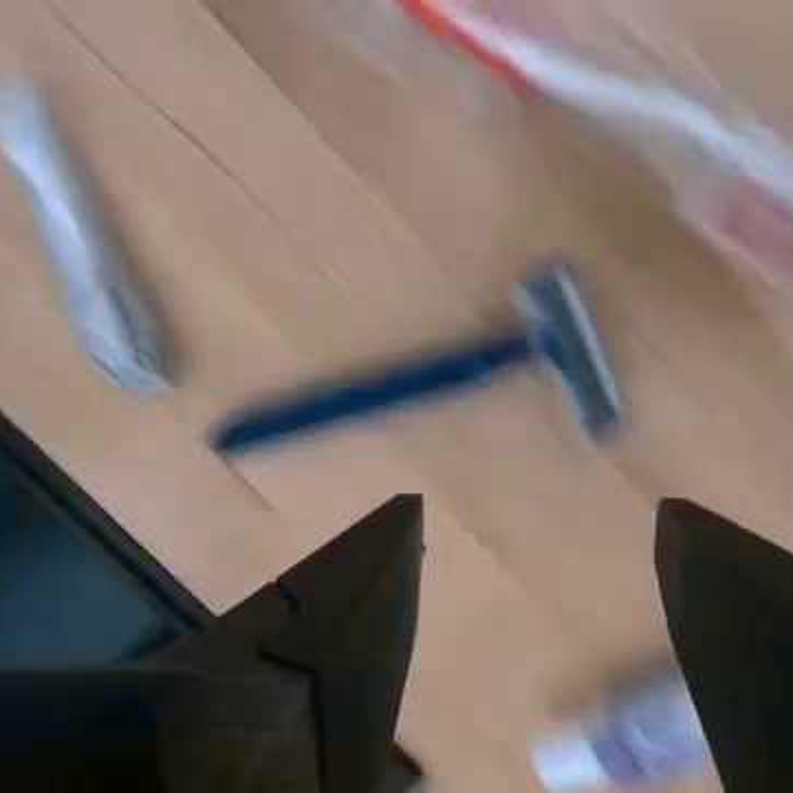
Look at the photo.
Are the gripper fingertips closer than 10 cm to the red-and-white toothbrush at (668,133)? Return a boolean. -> true
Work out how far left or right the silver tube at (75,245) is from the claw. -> left: 12.0 cm
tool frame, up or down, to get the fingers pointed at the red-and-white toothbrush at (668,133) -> up
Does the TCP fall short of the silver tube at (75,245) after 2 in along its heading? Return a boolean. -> true
